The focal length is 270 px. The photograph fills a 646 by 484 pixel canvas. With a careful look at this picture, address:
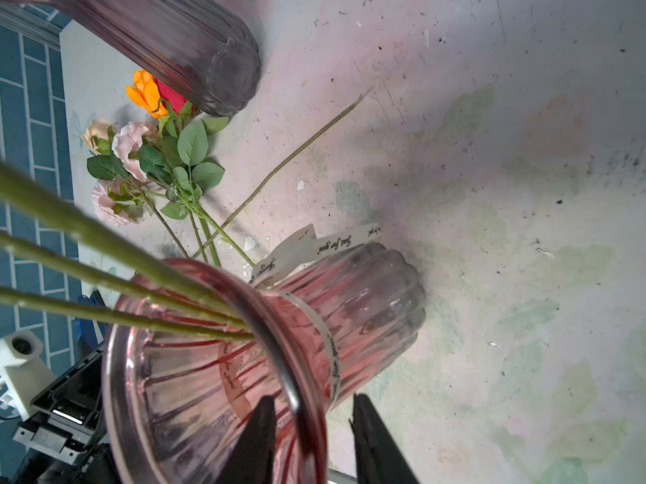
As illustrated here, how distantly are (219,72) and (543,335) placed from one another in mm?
376

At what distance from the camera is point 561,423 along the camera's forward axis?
215 mm

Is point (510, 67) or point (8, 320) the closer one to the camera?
point (510, 67)

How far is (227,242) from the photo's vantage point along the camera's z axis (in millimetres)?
366

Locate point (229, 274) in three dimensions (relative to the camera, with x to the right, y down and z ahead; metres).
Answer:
(-0.029, 0.010, 0.083)

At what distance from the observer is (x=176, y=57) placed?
26.5 cm

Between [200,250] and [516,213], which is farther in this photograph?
[200,250]

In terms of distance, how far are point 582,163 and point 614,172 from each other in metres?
0.02

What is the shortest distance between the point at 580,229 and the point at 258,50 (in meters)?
0.36

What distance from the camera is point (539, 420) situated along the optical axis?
221mm

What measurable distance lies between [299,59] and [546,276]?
308mm

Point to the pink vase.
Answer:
(370, 301)

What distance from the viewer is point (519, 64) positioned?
22.5cm

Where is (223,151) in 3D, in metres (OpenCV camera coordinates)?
(-0.134, -0.113, 0.366)

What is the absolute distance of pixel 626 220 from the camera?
19.9cm

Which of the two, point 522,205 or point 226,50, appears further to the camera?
point 226,50

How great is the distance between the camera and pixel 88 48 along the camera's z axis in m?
0.52

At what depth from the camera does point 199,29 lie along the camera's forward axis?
267 mm
